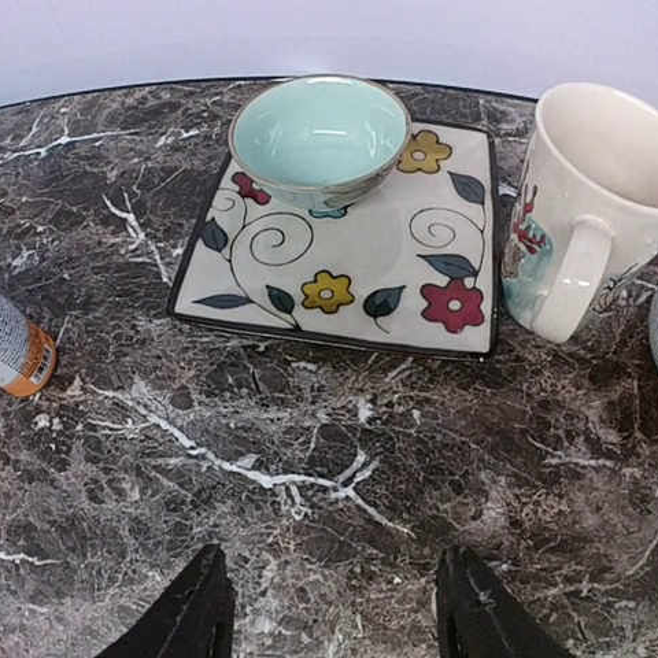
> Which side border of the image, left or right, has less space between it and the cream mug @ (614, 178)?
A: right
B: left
A
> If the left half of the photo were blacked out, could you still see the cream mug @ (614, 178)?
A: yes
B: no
A
